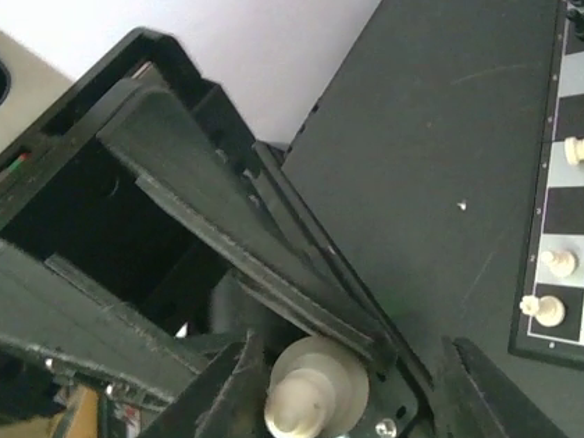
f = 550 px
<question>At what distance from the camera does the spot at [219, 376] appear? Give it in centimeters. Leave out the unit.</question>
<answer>8.1</answer>
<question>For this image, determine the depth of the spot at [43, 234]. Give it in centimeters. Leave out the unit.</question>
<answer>13.0</answer>
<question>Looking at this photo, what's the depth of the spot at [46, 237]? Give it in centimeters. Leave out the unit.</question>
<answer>13.0</answer>
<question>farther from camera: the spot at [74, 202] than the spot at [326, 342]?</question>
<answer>Yes</answer>
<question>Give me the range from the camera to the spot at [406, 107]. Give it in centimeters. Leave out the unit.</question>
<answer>49.8</answer>
